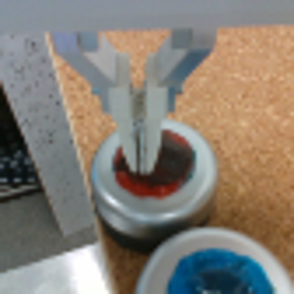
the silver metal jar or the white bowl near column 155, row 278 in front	The white bowl
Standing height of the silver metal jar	3.8 centimetres
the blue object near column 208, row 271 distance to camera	14.7 centimetres
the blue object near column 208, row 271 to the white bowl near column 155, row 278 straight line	2.2 centimetres
